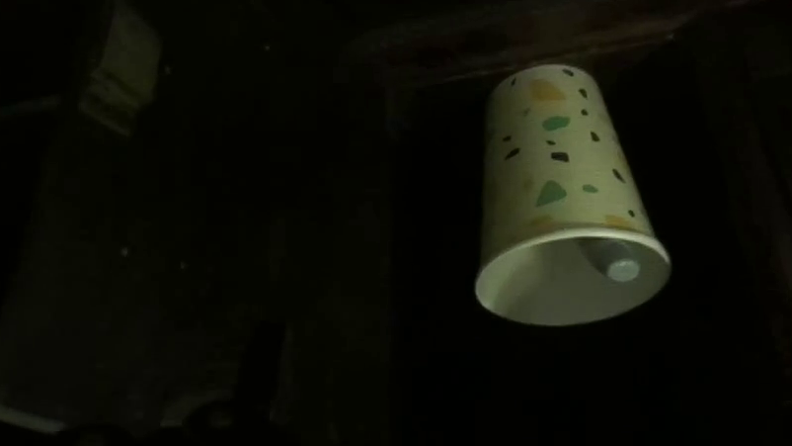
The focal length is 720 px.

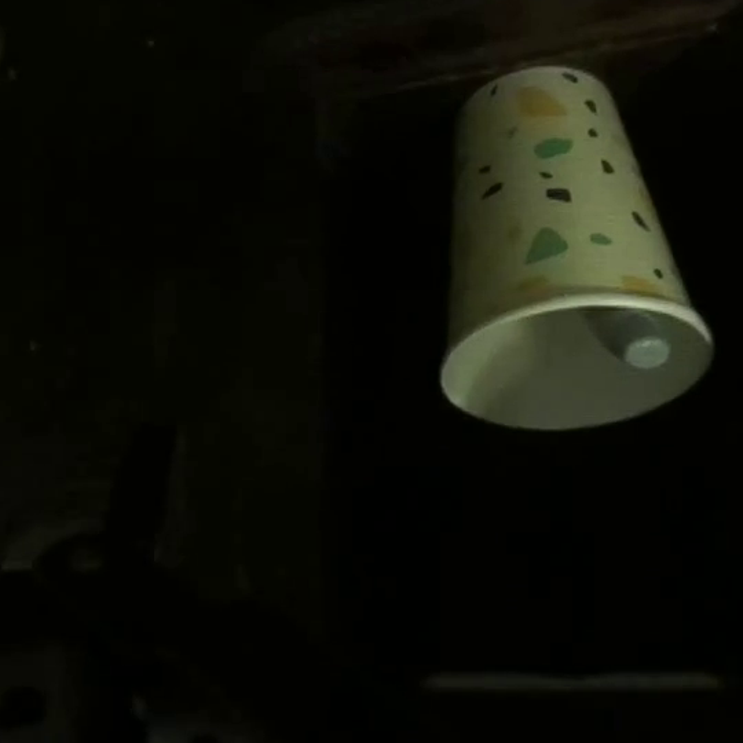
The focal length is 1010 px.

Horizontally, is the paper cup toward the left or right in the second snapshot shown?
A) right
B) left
A
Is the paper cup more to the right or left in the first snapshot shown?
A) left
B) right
B
